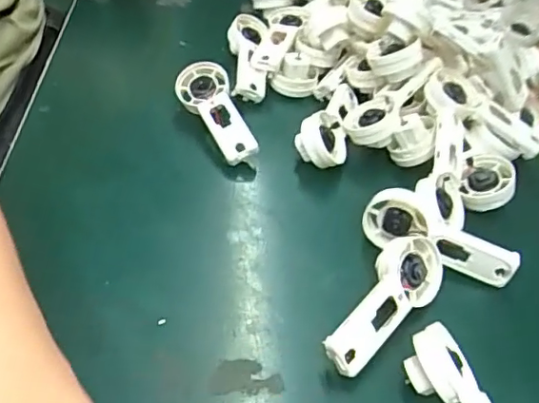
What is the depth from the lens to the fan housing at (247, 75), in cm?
47.0
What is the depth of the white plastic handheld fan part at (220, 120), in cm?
41.7
